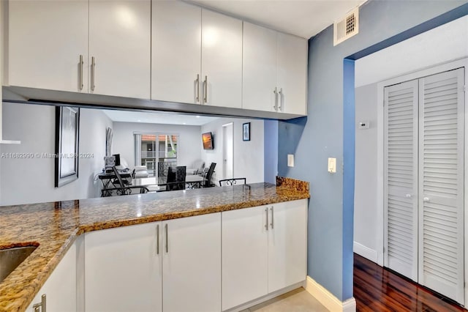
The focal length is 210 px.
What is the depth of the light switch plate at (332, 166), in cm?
174.3
